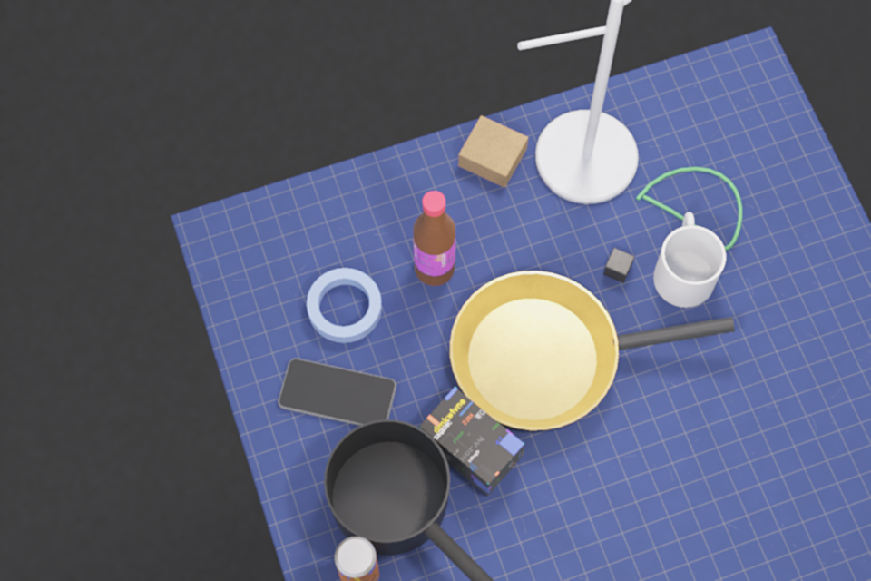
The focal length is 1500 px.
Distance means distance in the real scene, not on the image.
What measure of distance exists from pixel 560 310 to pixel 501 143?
27.3 cm

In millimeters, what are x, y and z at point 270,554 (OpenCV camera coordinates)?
(-331, 530, 3010)

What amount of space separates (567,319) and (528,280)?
81 mm

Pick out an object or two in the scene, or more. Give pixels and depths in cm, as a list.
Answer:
- cube [619,265]: 219.7 cm

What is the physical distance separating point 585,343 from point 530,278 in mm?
125

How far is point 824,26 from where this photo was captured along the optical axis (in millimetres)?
3461

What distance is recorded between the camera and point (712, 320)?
2.128 meters

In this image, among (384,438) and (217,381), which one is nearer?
(384,438)

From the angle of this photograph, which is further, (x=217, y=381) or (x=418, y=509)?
(x=217, y=381)

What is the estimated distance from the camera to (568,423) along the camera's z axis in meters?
2.142

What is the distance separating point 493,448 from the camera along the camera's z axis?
2.060m

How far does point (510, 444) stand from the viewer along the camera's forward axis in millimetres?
2062

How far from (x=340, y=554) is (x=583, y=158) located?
0.732 metres

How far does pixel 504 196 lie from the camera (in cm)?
227.6

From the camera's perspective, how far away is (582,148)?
2.290 m

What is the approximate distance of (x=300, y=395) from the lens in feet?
7.056

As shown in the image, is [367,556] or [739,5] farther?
[739,5]

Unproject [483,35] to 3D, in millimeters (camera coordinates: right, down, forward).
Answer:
(110, -588, 3455)
